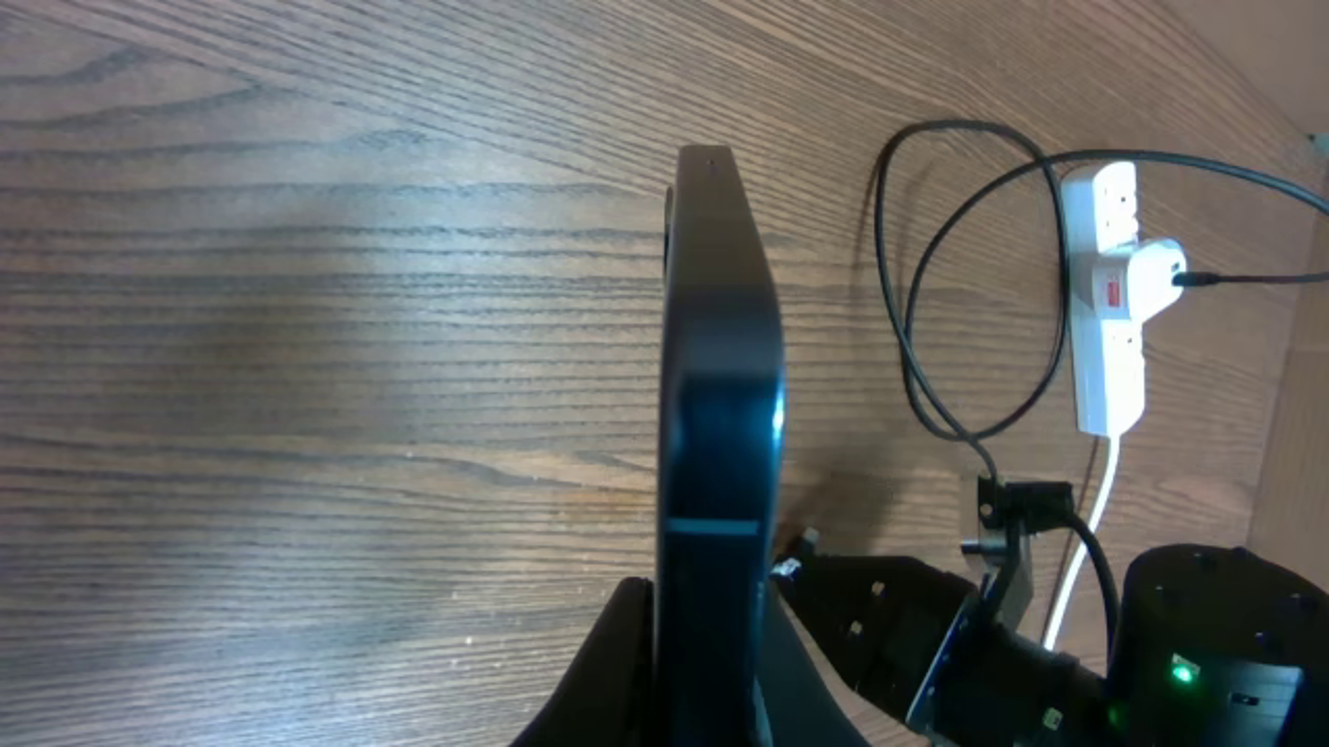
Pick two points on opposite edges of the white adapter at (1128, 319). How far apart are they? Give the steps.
Real span ≈ 20.0 cm
Edge pixels: (1119, 162), (1135, 421)
Apparent span = √((1135 - 1119)² + (421 - 162)²) = 259 px
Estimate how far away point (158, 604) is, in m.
0.23
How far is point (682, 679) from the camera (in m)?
0.07
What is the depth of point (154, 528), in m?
0.23
